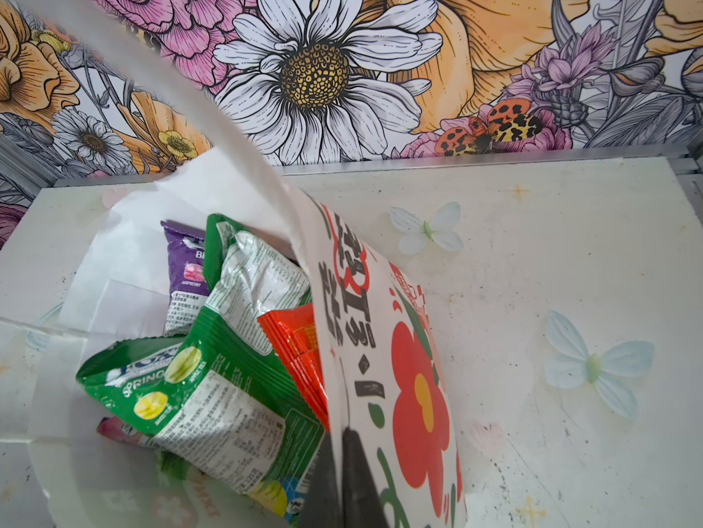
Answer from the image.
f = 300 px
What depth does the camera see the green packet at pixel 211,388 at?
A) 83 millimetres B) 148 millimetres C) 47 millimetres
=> B
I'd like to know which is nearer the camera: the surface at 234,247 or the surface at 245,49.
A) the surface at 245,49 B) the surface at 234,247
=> B
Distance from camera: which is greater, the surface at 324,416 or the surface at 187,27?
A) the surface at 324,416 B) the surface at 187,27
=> B
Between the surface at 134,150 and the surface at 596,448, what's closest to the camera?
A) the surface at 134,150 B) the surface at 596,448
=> B
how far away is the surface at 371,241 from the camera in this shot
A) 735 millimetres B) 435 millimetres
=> B
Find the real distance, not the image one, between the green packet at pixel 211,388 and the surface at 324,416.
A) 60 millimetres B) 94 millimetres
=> A
